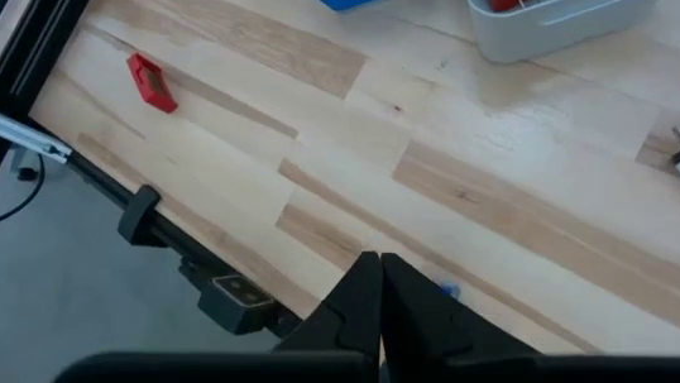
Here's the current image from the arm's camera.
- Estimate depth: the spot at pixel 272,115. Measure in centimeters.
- ~40.2 centimeters
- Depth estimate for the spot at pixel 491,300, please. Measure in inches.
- ~11.9 inches
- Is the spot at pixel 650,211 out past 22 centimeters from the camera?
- yes
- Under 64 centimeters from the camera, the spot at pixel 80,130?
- yes
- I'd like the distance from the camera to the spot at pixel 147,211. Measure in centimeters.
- ~42.7 centimeters
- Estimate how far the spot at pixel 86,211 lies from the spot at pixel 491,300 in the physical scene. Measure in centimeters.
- ~176.6 centimeters
